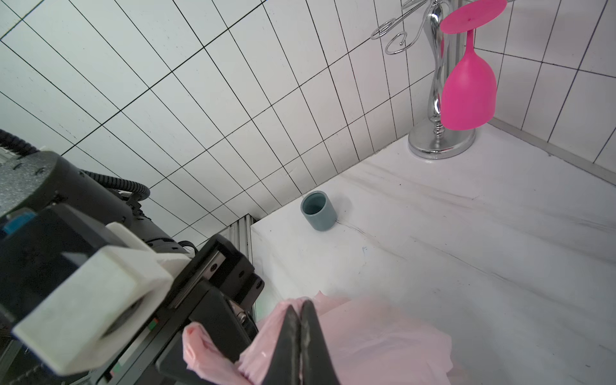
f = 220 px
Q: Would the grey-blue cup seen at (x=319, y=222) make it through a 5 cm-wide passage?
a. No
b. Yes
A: a.
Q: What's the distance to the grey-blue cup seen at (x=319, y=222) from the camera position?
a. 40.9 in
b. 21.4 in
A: b.
